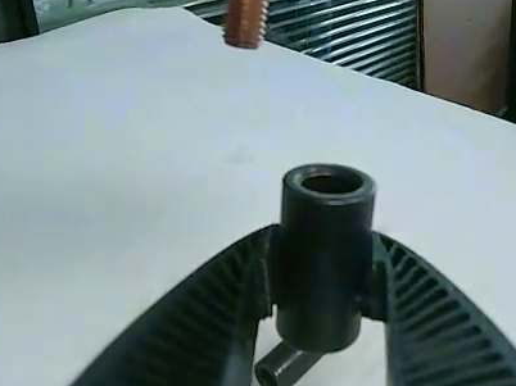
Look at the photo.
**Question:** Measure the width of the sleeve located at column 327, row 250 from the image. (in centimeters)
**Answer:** Roughly 2.3 centimeters.

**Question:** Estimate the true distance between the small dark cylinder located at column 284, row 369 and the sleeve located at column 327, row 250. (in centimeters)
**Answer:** 15.8 centimeters

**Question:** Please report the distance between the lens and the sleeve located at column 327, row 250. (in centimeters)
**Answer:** The camera is 12.5 centimeters from the sleeve located at column 327, row 250.

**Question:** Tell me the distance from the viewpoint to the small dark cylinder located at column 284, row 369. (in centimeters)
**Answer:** The camera is 26.1 centimeters from the small dark cylinder located at column 284, row 369.

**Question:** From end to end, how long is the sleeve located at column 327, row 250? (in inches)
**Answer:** I make the sleeve located at column 327, row 250 about 1.7 inches.

